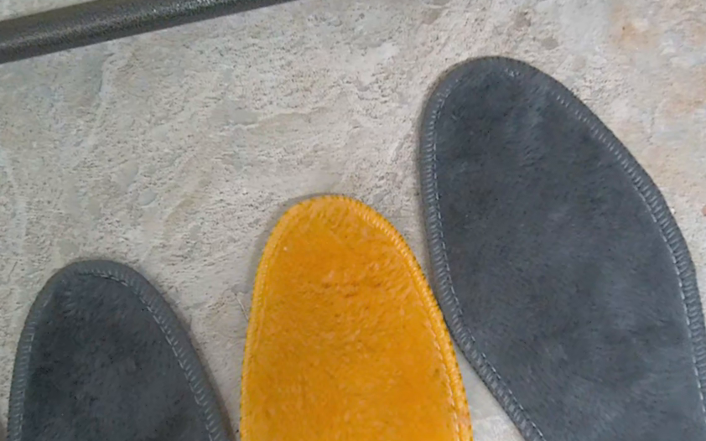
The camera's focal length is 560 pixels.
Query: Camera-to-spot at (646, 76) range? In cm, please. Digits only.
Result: 20.9
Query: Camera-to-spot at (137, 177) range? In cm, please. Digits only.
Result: 22.2
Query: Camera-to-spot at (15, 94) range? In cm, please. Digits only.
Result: 23.3
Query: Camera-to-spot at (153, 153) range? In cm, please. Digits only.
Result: 22.3
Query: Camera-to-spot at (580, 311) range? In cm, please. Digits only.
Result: 19.2
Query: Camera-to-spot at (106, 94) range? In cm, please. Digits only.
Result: 22.9
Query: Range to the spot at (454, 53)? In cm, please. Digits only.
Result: 21.9
